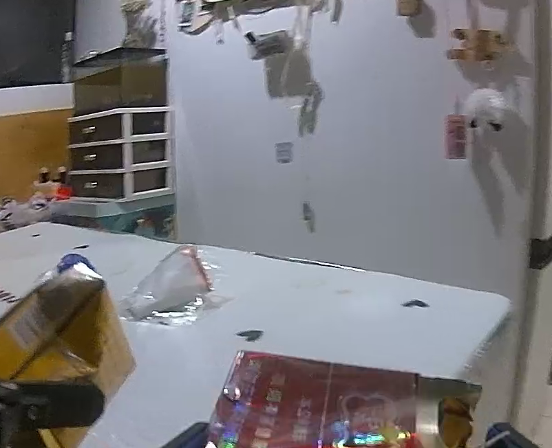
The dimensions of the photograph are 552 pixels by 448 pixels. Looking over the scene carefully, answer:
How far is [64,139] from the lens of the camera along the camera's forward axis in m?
1.95

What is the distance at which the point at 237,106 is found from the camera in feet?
4.96

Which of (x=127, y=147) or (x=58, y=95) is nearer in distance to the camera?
(x=127, y=147)

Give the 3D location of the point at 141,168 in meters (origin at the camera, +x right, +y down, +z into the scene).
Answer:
(-0.438, -0.187, 1.623)

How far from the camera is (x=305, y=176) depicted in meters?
1.40

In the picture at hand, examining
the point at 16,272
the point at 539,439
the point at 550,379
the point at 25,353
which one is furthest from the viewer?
the point at 550,379

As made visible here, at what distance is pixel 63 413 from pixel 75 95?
174.1 centimetres

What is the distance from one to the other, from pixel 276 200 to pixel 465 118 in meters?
0.60

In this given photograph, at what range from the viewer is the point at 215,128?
5.192 feet

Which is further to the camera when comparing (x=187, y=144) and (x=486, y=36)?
(x=187, y=144)

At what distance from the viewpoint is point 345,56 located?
1.26 metres

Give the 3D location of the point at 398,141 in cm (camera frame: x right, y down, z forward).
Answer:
(28.8, -20.5, 120.3)

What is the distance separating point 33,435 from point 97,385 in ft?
0.13

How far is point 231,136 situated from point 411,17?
65.1cm

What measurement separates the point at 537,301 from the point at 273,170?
0.80 metres

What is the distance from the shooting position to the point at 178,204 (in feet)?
5.71

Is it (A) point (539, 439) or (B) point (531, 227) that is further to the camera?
(A) point (539, 439)

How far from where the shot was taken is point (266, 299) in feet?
2.00

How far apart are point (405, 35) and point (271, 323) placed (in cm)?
88.5

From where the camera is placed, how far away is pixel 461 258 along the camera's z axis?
114.8 centimetres

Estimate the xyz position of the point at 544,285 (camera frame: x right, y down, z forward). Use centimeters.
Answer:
(67.2, 14.1, 115.6)

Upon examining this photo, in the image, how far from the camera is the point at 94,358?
0.662 feet

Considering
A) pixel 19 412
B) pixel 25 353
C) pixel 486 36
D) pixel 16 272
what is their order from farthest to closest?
pixel 486 36
pixel 16 272
pixel 25 353
pixel 19 412
